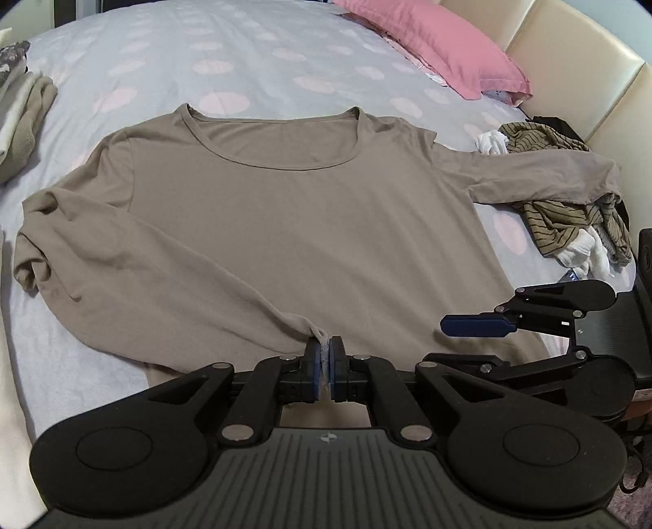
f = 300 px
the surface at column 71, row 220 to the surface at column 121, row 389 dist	15.4 cm
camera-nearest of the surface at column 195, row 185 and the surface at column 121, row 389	the surface at column 121, row 389
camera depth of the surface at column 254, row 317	20.6 cm
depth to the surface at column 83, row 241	18.5 cm
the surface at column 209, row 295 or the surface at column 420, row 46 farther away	the surface at column 420, row 46
